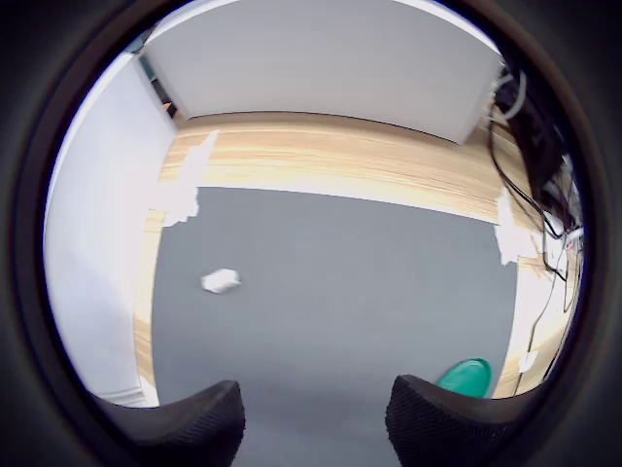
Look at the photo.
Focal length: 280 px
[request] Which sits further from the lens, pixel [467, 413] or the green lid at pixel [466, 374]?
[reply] the green lid at pixel [466, 374]
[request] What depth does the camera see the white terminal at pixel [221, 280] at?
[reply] about 8.4 inches
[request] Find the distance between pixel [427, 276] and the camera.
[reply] about 8.7 inches
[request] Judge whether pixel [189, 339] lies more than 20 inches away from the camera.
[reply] no
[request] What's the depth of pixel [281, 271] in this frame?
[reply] about 9.0 inches
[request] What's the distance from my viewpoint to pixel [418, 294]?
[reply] about 8.6 inches
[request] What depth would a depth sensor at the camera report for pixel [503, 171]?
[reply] about 9.7 inches
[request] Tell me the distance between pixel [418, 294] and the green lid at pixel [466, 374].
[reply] about 4.3 inches
